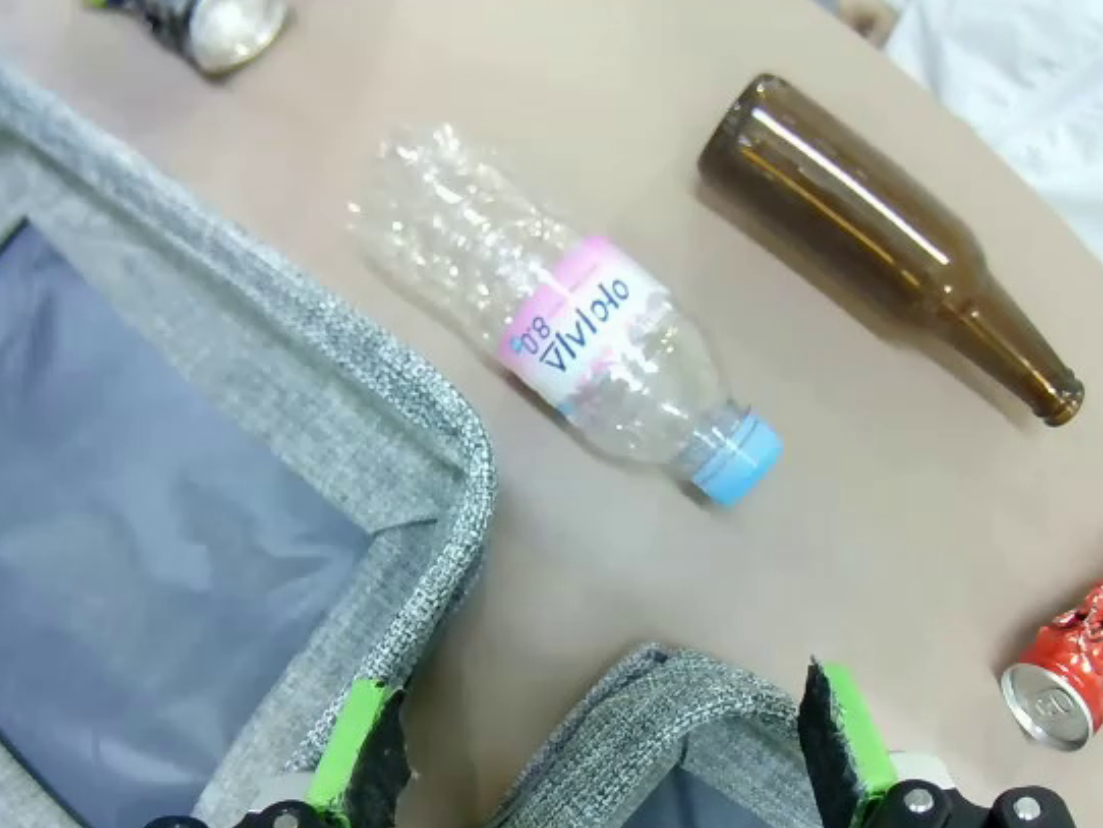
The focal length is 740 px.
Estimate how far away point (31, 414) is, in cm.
23.1
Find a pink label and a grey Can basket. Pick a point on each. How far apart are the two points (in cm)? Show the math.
Pink label: at (562, 328), depth: about 24.2 cm
Grey Can basket: at (672, 694), depth: about 17.9 cm
Difference across the image: about 10.9 cm
Depth difference = 24.2 - 17.9 = 6.3 cm
Straight-line distance = sqrt(difference across the image^2 + depth difference^2) = sqrt(10.9^2 + 6.3^2) = 12.6 cm
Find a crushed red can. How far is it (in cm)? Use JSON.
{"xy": [1099, 633], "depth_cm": 25.8}
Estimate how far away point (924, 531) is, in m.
0.29
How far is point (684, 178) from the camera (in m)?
0.29
